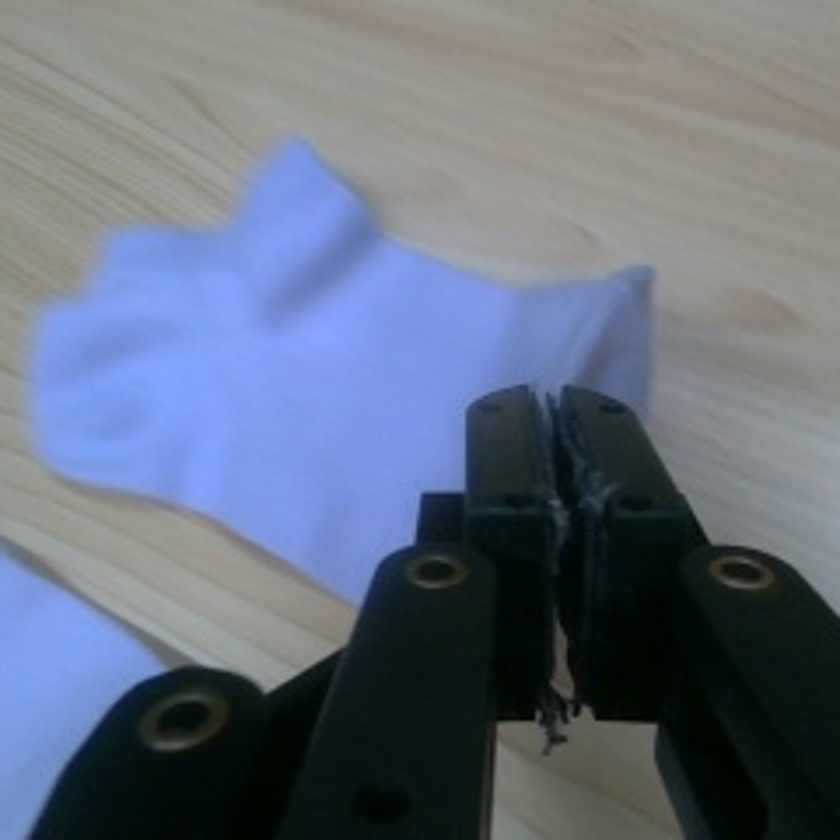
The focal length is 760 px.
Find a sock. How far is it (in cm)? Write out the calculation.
Location: (271, 355)
Edge pixels: (272, 552), (386, 240)
Size in pixels = sqrt((386 - 272)^2 + (552 - 240)^2) = 332 px
Physical size: about 8.3 cm
Distance = focal length * physical size / size in pixels = 760 * 8.3 / 332 = 19.0 cm
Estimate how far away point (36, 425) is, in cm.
18.5
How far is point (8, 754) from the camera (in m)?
0.157
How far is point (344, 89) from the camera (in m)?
0.219
